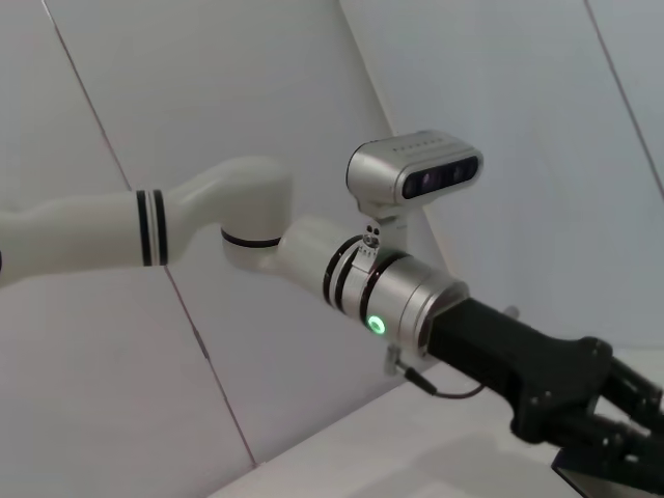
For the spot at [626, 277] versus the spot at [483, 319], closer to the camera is the spot at [483, 319].
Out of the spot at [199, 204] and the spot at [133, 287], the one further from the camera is the spot at [133, 287].
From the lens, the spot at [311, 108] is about 93 centimeters away.
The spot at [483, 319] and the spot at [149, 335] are 54 centimeters apart.
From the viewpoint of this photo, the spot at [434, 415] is 79 centimeters away.
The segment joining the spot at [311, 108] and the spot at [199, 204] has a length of 46 centimeters.
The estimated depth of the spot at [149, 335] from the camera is 84 centimeters.
